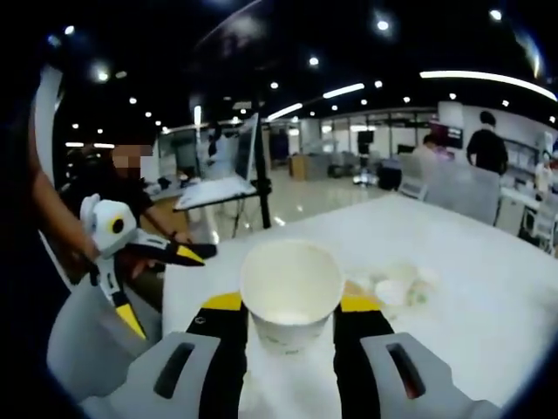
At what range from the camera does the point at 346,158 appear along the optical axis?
215.16 inches

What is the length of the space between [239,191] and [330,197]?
3.361 metres

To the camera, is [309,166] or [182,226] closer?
[182,226]

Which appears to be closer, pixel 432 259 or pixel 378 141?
pixel 432 259

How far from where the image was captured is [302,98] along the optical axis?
15.766ft

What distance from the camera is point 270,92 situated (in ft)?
14.033

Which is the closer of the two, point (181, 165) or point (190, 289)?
point (190, 289)

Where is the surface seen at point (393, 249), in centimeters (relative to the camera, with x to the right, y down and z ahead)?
(30.8, 10.8, 46.8)

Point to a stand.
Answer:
[221,182]

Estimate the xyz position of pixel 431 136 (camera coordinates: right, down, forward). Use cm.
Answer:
(199.8, -105.2, 183.2)

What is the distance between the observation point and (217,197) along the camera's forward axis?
0.553 meters

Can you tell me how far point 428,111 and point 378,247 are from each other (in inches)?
223.97

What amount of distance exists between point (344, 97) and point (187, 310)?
6.301 m

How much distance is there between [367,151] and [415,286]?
4.721 metres

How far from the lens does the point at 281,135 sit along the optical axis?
582.3cm

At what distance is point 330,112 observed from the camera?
5.180 meters

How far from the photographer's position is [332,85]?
12.690ft

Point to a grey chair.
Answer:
(88, 340)

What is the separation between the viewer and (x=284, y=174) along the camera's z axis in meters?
6.198
